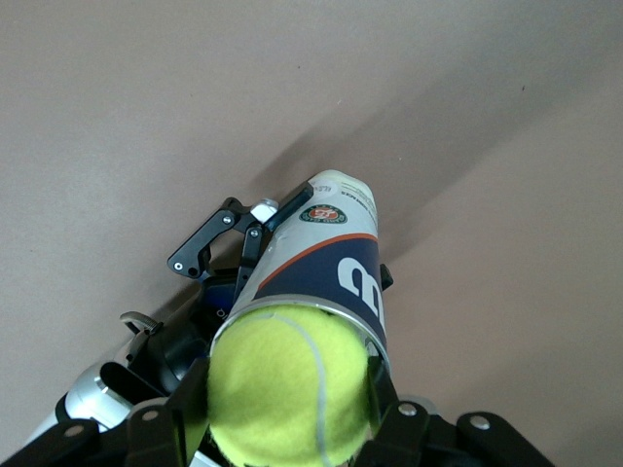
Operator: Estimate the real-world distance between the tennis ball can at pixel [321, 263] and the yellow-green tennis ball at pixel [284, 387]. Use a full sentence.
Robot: The distance from the tennis ball can at pixel [321, 263] to the yellow-green tennis ball at pixel [284, 387] is 58 millimetres.
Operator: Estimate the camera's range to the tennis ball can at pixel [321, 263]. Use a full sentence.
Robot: Looking through the camera, the tennis ball can at pixel [321, 263] is about 166 millimetres away.
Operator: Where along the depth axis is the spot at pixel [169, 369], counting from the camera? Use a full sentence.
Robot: The camera is separated from the spot at pixel [169, 369] by 252 millimetres.
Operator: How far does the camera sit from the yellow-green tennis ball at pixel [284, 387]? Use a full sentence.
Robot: The picture puts the yellow-green tennis ball at pixel [284, 387] at a depth of 124 millimetres.
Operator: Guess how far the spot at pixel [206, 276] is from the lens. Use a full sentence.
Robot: The range from the camera to the spot at pixel [206, 276] is 262 millimetres.
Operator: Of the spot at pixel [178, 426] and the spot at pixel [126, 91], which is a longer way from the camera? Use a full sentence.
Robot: Given the spot at pixel [178, 426] and the spot at pixel [126, 91], the farther one from the lens is the spot at pixel [126, 91].
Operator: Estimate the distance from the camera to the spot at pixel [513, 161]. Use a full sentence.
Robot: Looking through the camera, the spot at pixel [513, 161] is about 335 millimetres away.
